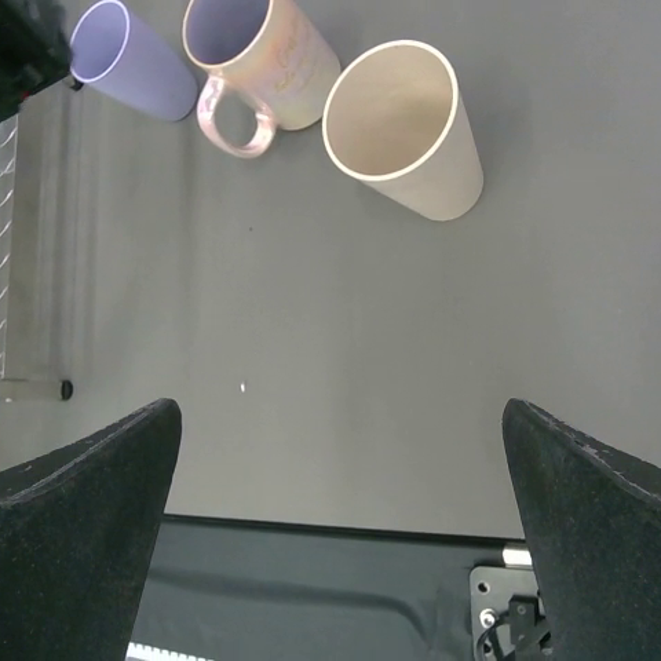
### In image terms, which way, left or right, should the gripper shift to go from the beige tumbler over to the pink mug?
left

### Which side of the beige tumbler is the pink mug on, left or right?
left

